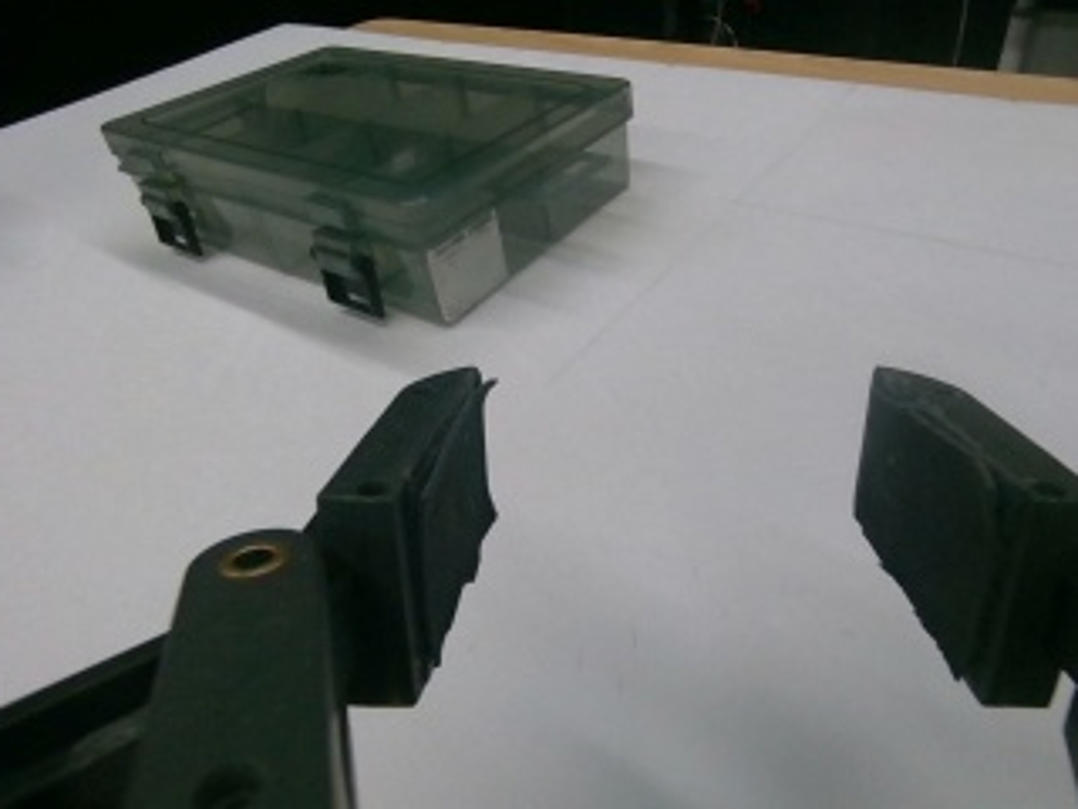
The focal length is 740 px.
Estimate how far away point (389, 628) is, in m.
0.07
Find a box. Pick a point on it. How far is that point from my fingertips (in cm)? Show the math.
Where the fingertips would meet: pixel (672, 447), depth: about 11.2 cm
Box: pixel (469, 183), depth: about 24.6 cm
Forward = object depth - fingertip depth = 24.6 - 11.2 = 13.4 cm
Right of the fingertips: about -5.8 cm
Down from the fingertips: about -8.1 cm
Straight-line distance = sqrt(forward^2 + right^2 + down^2) = sqrt(13.4^2 + (-5.8)^2 + (-8.1)^2) = 16.7 cm
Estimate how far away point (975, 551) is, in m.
0.08
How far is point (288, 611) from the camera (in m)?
0.06
